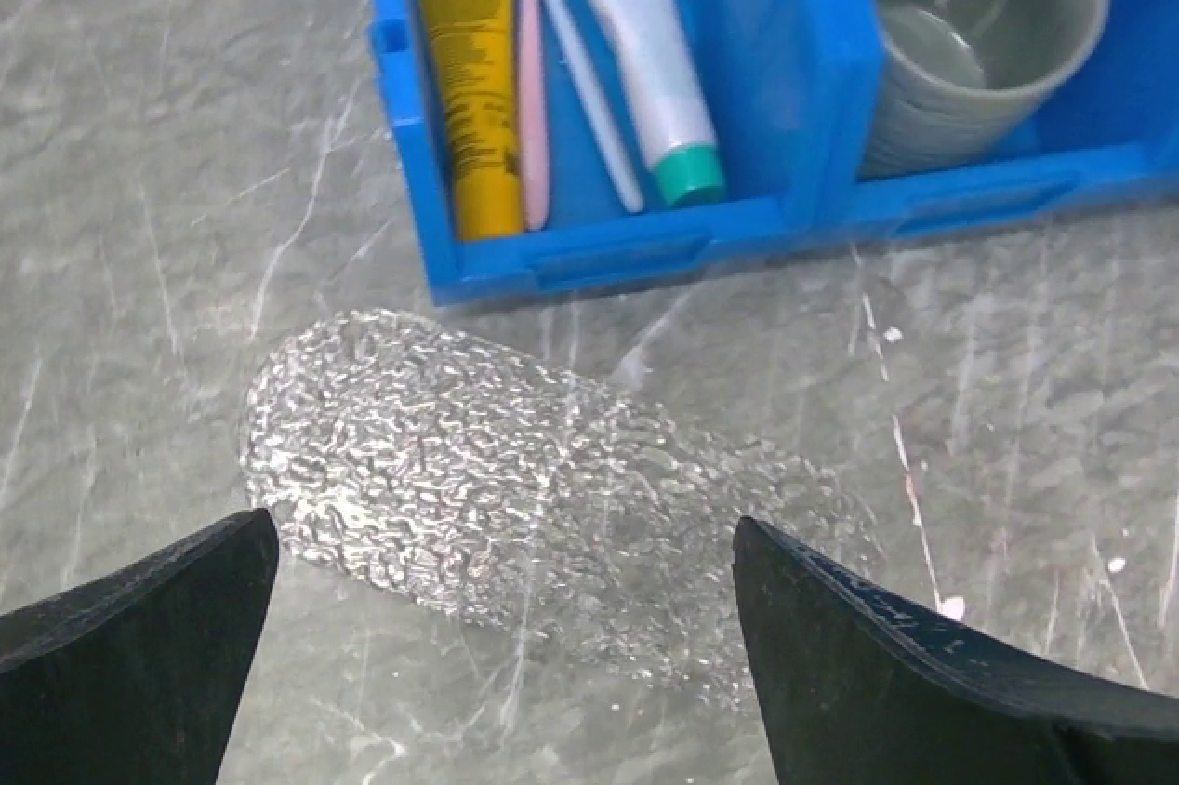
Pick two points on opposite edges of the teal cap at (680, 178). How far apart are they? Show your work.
Actual size ≈ 2.8 cm
Edge pixels: (657, 183), (723, 170)
Size in the image = √((723 - 657)² + (183 - 170)²) = 67 px
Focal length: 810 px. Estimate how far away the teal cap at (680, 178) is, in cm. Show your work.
Depth = focal length × actual size / size in the image = 810 × 2.8 / 67 = 33.9 cm
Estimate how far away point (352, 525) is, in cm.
35.0
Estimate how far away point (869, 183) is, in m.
0.315
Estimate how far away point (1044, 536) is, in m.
0.357
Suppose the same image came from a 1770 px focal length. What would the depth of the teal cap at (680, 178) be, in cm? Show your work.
Depth = focal length × actual size / size in the image = 1770 × 2.8 / 67 = 74.0 cm
